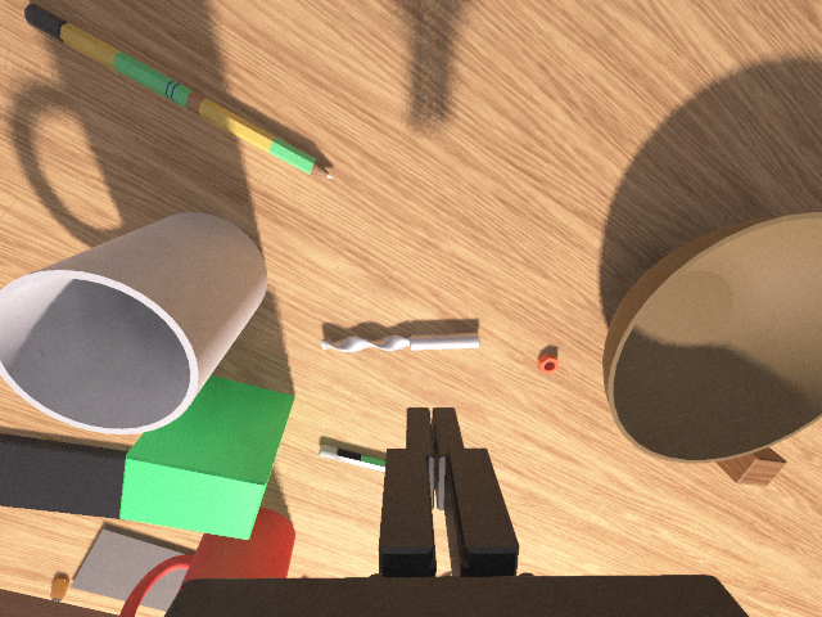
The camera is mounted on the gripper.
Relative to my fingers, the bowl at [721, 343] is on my right.
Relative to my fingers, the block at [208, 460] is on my left.
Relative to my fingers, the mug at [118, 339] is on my left.
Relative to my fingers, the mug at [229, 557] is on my left.
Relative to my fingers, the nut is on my right.
